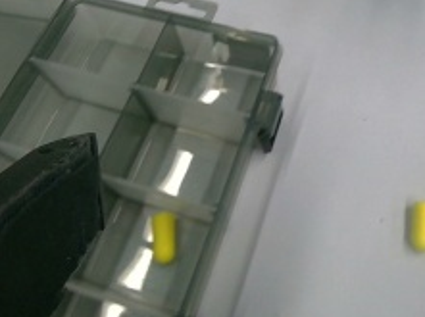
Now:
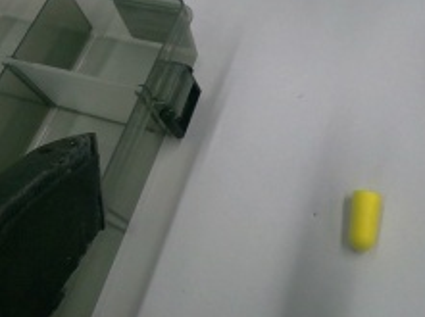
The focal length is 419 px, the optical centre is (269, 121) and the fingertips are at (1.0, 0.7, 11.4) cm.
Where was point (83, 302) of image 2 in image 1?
[197, 286]
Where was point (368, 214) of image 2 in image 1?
out of view
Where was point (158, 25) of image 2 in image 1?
[251, 57]
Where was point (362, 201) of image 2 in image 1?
[421, 210]
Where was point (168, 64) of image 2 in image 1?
[266, 93]
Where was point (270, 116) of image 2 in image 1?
[340, 135]
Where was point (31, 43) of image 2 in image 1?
[149, 70]
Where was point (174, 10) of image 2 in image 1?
[268, 46]
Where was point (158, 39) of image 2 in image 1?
[248, 67]
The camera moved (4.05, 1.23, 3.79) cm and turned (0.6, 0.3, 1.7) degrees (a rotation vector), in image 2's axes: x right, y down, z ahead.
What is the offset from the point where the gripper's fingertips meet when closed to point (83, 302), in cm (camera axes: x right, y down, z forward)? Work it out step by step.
In image 1: (197, 286)
Lens distortion: small
Without the rotation = (197, 286) rotated by (-0.6, -0.3, -1.7) degrees = (199, 293)
Disparity in x = 199 - 83 = 116 px
Pixels from centre = 199 - 269 = -70 px
Depth = (focal length · move right - pixels from centre · move ahead) / disparity = (419 · 4.05 - (-70) · 3.79) / 116 = (1696.95 - (-265.3)) / 116 = 1962.25 / 116 = 16.9 cm
Right of the camera = (x - centre x) · depth / focal length = (83 - 269) · 16.9 / 419 = -7.5 cm
Down from the camera = (y - centre y) · depth / focal length = (302 - 121) · 16.9 / 419 = 7.3 cm
Offset = (right, down, depth) - fingertips = (-7.5, 7.3, 16.9) - (1.0, 0.7, 11.4) = (-8.5, 6.6, 5.5) cm
Between the fingers? no
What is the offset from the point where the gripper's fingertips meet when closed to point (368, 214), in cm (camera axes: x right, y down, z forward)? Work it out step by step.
In image 1: out of view, so can't triangulate
Depth by eye ≈ 17.6 cm
Right of the camera = (x - centre x) · depth / focal length = (368 - 269) · 17.6 / 419 = 4.2 cm
Down from the camera = (y - centre y) · depth / focal length = (214 - 121) · 17.6 / 419 = 3.9 cm
Offset = (right, down, depth) - fingertips = (4.2, 3.9, 17.6) - (1.0, 0.7, 11.4) = (3.2, 3.2, 6.2) cm
Between the fingers? no
